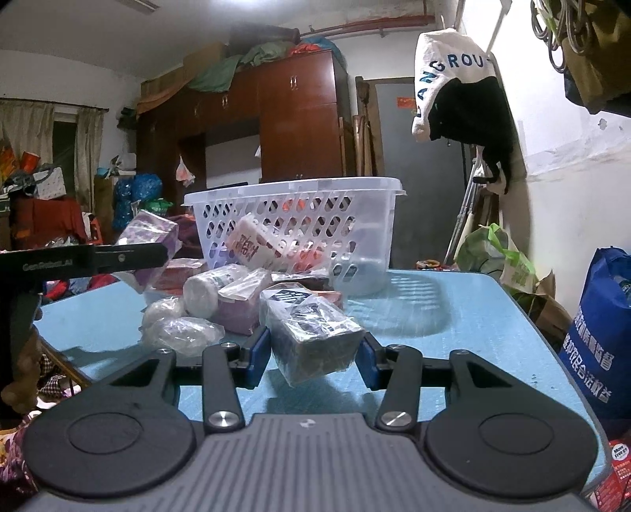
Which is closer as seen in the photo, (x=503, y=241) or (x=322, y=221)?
(x=322, y=221)

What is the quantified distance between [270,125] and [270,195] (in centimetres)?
258.3

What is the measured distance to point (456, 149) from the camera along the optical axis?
7.770 ft

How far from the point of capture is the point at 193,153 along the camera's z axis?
3.268 meters

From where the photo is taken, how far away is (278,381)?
17.5 cm

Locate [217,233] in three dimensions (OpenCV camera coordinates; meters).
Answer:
(-0.122, -0.038, 0.365)

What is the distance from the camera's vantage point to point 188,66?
107.49 inches

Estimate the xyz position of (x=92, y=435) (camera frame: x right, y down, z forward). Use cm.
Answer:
(-4.5, 3.5, 3.9)

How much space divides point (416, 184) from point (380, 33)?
6.052 ft

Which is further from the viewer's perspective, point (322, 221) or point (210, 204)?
point (210, 204)

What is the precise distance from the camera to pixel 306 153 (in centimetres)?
250.3

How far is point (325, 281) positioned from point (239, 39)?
3388 millimetres

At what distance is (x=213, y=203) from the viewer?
1.140ft

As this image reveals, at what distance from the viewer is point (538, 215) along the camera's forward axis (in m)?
0.856

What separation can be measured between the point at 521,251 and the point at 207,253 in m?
1.271

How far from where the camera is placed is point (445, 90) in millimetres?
1018

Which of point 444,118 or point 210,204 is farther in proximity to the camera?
point 444,118

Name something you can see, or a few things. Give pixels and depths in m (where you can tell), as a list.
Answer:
- dark wrapped box (311,335)
- white basket (299,193): 0.305 m
